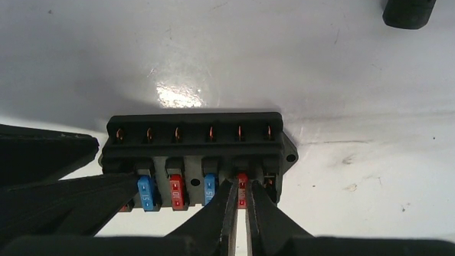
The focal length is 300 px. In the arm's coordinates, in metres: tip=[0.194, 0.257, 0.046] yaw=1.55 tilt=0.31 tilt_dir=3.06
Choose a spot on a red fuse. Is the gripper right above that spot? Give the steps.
Red fuse: pixel (178, 188)
Spot straight below the gripper: (236, 148)
Gap right in the picture ≈ -0.028 m
Gap up in the picture ≈ 0.000 m
Picture right, in the arm's axes = (cos(yaw), sin(yaw)) = (cos(1.55), sin(1.55)) = (0.021, 1.000)
Picture up, in the arm's axes = (-sin(yaw), cos(yaw)) = (-1.000, 0.021)
Move = gap right × picture right + gap up × picture up = -0.028 × (0.021, 1.000) + 0.000 × (-1.000, 0.021) = (-0.001, -0.028) m
Goal = tip + move = (0.194, 0.257) + (-0.001, -0.028) = (0.193, 0.229) m
Distance to move = √((-0.001)² + (-0.028)²) = 0.028 m
Lined up (within 0.02 m)? 0.028 ≥ 0.02, so no
